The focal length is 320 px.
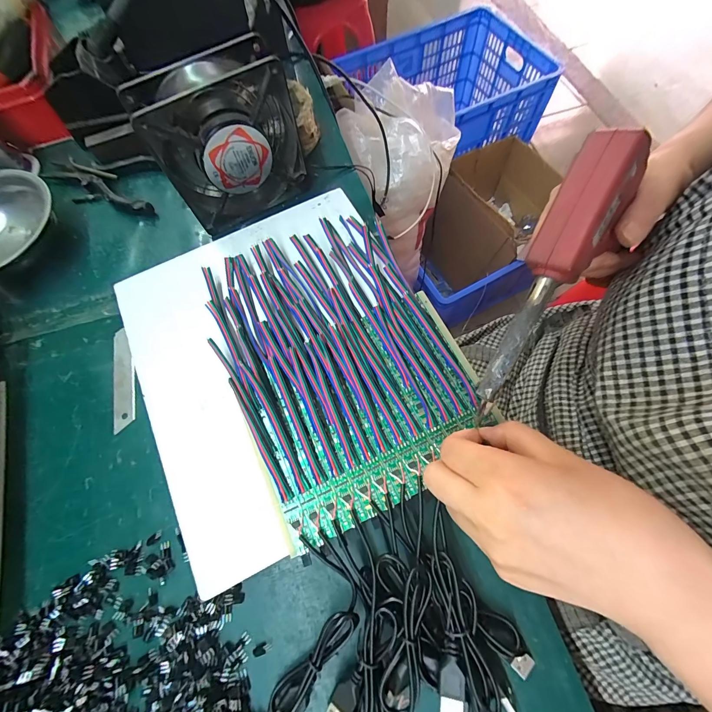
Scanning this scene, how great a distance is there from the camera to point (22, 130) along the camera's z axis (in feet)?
1.203

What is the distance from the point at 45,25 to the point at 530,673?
0.790 m

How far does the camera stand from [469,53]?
1170 mm

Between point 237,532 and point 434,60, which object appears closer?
point 237,532

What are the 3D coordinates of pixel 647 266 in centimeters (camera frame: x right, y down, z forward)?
(18.2, -5.6, 20.1)

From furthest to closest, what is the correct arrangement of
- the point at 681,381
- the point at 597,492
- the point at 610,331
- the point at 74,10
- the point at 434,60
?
1. the point at 434,60
2. the point at 74,10
3. the point at 610,331
4. the point at 681,381
5. the point at 597,492

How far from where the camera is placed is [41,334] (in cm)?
30.4

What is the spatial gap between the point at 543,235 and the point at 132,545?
1.150 ft

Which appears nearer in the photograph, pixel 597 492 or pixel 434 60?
pixel 597 492

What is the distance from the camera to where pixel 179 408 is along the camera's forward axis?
0.793ft

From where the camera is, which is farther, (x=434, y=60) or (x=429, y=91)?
(x=434, y=60)

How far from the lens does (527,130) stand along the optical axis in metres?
1.057

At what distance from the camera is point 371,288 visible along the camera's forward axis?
10.13 inches

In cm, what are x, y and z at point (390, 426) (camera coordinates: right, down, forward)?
(2.4, 5.0, 22.7)

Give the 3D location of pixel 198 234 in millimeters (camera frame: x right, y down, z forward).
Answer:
(-165, -127, 338)

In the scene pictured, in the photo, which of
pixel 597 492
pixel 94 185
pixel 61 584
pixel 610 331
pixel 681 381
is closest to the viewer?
pixel 597 492

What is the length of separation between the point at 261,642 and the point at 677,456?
0.880ft

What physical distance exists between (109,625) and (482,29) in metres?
1.693

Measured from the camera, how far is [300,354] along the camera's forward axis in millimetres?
241

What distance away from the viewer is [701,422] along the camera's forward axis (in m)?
0.148

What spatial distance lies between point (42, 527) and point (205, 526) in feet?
0.470

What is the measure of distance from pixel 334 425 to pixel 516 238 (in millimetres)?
836

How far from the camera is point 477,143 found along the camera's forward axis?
1.006 metres
